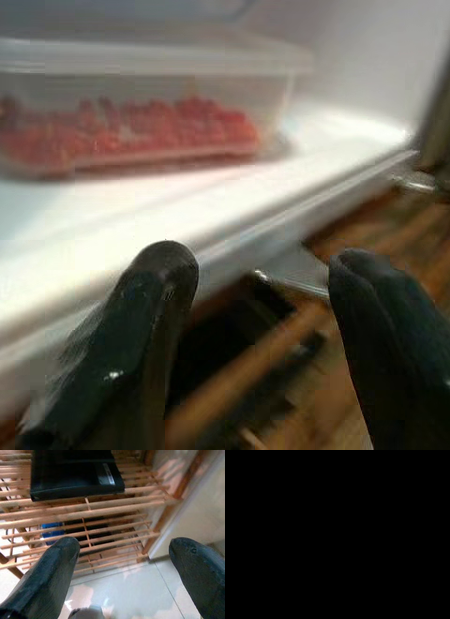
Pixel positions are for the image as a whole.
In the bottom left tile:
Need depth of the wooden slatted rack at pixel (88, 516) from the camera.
Approximately 37.6 centimeters
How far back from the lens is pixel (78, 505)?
Approximately 37.4 centimeters
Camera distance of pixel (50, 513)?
Approximately 35.5 centimeters
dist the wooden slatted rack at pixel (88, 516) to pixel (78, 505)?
Approximately 3.8 centimeters
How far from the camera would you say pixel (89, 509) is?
Approximately 37.5 centimeters
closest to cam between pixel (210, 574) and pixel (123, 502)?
Pixel (210, 574)
